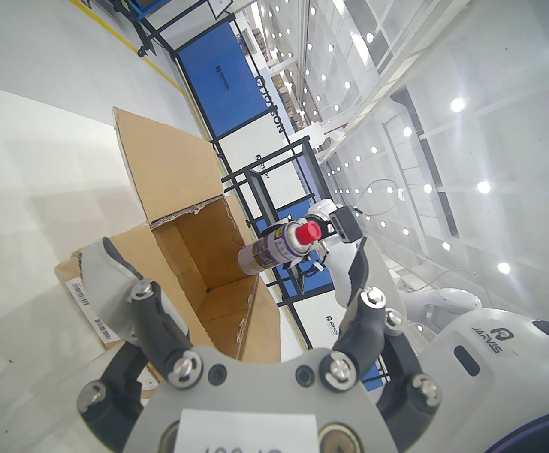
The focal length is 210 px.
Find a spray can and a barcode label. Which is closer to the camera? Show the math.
Spray can: at (290, 241), depth ≈ 34.9 cm
Barcode label: at (75, 287), depth ≈ 25.0 cm
Compare the depths: 25.0 < 34.9
Closer to the camera: barcode label
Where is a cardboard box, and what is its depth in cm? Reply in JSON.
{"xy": [193, 235], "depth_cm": 53.9}
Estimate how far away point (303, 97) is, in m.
5.75
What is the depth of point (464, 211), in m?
3.95
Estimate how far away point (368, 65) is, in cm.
397.6
